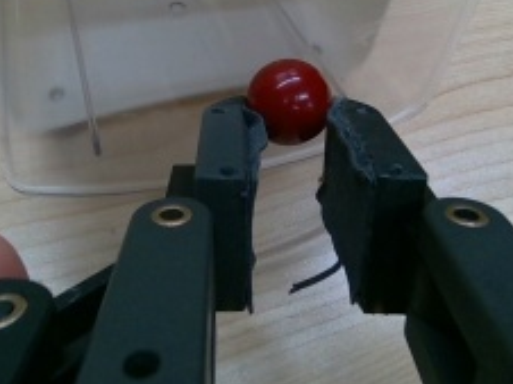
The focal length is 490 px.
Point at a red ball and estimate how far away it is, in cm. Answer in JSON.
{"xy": [289, 94], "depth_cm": 10.5}
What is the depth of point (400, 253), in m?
0.081
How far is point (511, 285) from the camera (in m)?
0.059
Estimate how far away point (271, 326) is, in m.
0.140
